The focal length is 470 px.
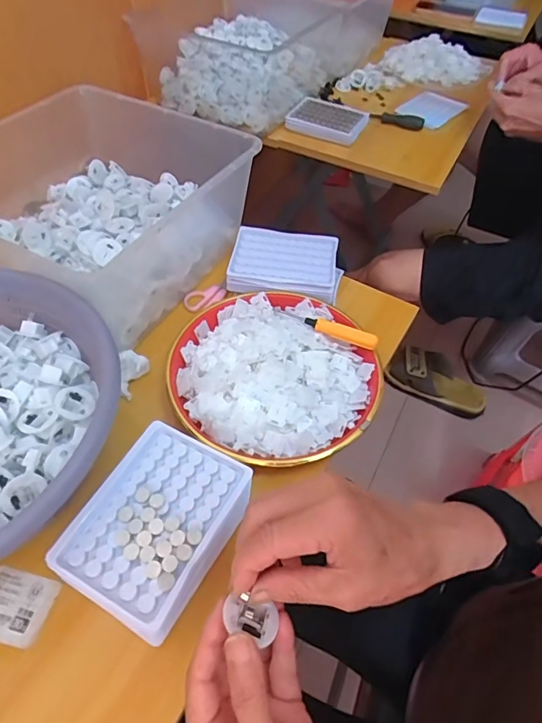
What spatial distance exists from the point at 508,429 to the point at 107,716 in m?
0.956

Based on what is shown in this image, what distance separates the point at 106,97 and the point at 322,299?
0.393 m

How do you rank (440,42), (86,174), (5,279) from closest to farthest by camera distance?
(5,279) → (86,174) → (440,42)

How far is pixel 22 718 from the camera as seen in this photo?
1.042 feet

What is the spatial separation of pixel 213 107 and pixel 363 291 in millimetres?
461

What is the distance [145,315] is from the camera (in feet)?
1.692

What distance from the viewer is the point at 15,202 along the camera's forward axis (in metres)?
0.679

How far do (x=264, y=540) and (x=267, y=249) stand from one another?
1.373 feet

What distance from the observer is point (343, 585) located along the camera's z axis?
0.827 ft

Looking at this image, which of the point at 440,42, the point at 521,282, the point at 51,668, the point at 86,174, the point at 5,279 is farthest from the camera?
the point at 440,42

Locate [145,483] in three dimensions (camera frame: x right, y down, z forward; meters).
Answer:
(-0.099, 0.096, 0.367)

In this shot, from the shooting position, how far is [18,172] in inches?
25.71

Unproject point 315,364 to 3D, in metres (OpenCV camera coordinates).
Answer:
(0.047, 0.003, 0.485)

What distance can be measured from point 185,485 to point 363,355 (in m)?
0.243

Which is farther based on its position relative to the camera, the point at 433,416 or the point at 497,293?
the point at 433,416

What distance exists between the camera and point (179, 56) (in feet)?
2.823

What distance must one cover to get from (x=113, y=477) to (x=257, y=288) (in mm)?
286

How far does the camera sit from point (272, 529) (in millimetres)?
250

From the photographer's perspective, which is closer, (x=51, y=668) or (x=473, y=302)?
(x=51, y=668)

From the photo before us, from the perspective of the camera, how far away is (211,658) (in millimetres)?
257

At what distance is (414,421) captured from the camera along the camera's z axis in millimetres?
1055

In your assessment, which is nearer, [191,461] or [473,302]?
[191,461]

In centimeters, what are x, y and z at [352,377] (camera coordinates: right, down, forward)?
(8.5, 1.7, 49.0)
